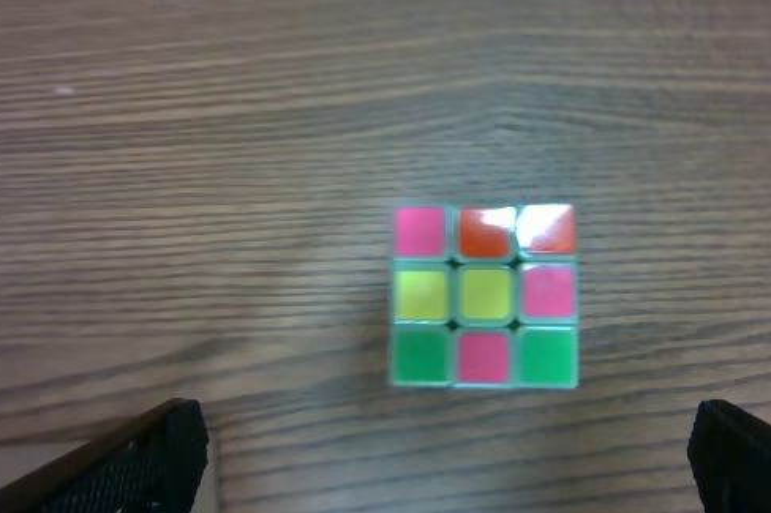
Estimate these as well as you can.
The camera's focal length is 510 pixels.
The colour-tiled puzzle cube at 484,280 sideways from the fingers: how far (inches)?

Looks like 0.5 inches right.

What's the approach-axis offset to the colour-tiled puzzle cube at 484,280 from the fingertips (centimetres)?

About 6.1 centimetres, forward only.

